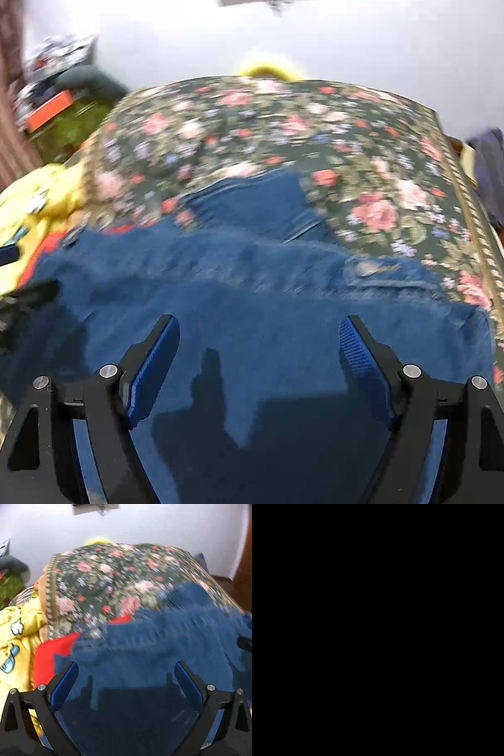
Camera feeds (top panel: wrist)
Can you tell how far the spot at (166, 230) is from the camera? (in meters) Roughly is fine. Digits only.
0.23
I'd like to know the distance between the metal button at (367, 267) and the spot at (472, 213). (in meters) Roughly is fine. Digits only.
0.30
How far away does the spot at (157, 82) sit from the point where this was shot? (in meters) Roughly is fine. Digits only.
1.17
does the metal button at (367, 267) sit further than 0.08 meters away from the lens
yes
